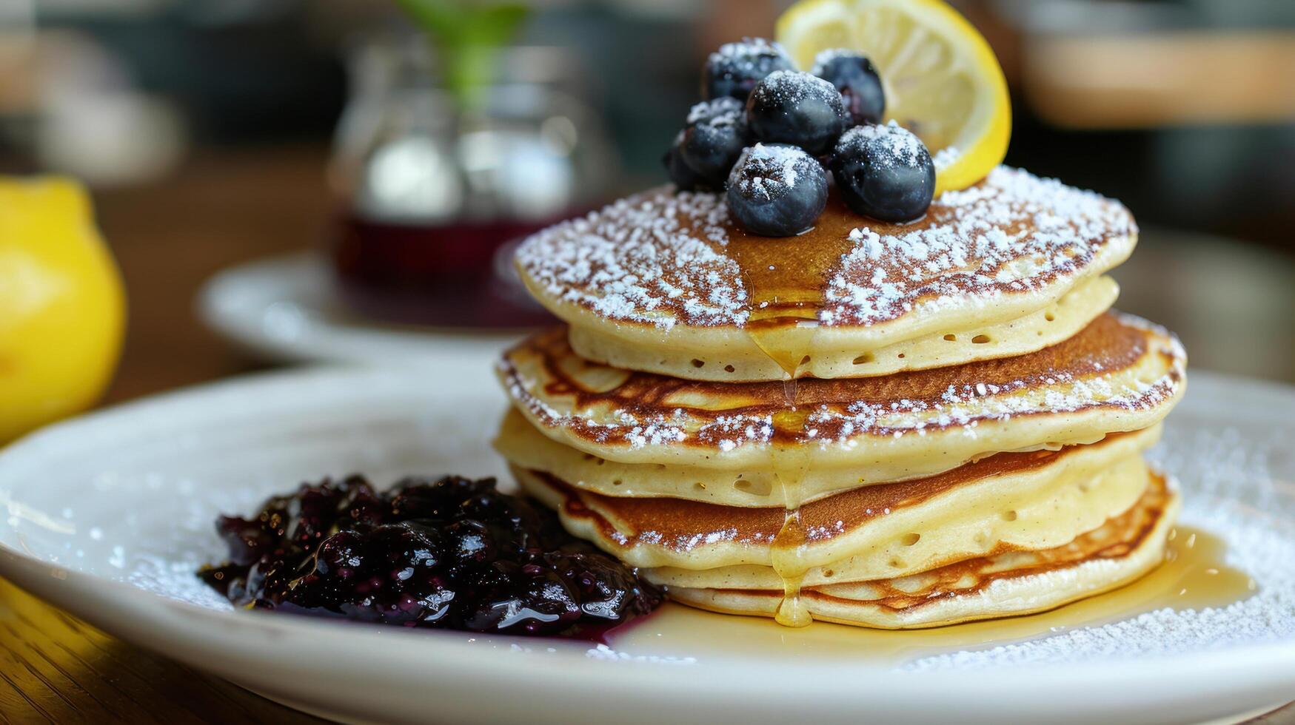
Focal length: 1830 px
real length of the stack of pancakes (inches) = 4
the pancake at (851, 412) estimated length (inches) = 4
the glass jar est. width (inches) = 3
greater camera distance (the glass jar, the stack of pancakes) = glass jar
